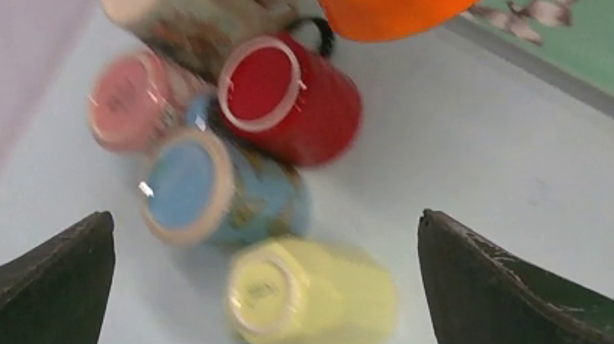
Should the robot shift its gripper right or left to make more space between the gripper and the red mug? left
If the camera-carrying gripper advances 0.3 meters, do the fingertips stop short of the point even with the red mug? no
